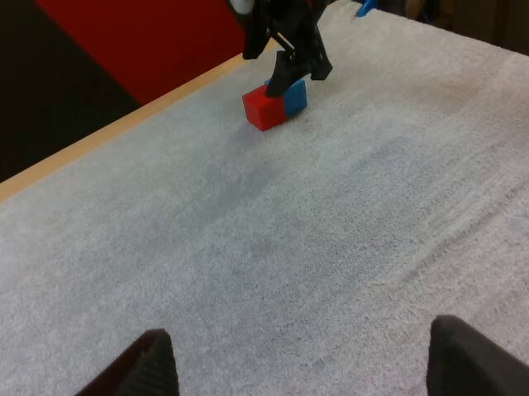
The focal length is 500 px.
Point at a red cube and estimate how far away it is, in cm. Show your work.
Location: (265, 111)
Edge pixels: (256, 89), (272, 126)
Size in pixels = sqrt((272 - 256)**2 + (126 - 89)**2) = 40 px
Physical size ~ 5.3 cm
Distance = focal length * physical size / size in pixels = 500 * 5.3 / 40 = 66.2 cm
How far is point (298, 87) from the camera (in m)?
0.670
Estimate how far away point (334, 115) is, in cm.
67.3
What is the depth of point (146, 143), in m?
0.690
